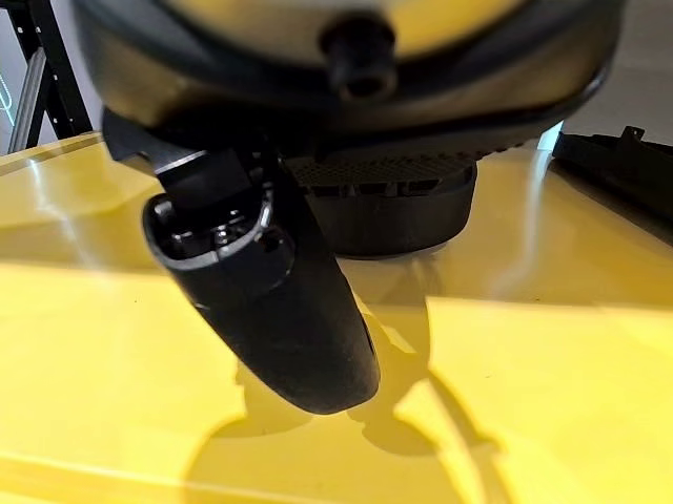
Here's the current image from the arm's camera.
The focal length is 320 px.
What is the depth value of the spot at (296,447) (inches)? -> 3.7 in
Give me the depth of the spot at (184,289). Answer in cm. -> 5.2 cm
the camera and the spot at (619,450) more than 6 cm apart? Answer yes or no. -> yes
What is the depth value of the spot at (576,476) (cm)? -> 8.8 cm
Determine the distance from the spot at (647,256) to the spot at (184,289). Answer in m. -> 0.242 m
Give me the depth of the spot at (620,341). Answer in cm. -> 12.8 cm
